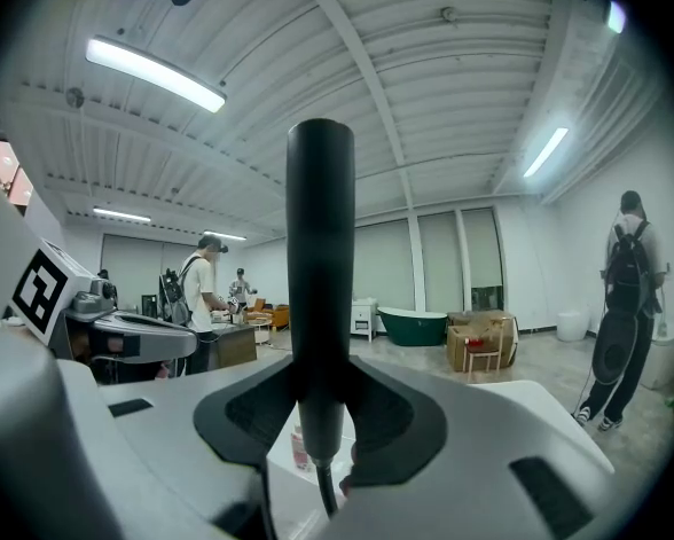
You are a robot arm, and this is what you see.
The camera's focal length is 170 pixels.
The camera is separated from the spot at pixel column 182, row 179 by 6.4 ft.
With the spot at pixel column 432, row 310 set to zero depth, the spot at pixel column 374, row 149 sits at -4.3 ft.
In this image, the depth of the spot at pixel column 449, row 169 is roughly 7.6 ft.
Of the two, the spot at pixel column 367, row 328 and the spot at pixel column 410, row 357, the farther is the spot at pixel column 367, row 328.
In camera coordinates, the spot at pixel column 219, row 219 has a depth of 11.5 ft.
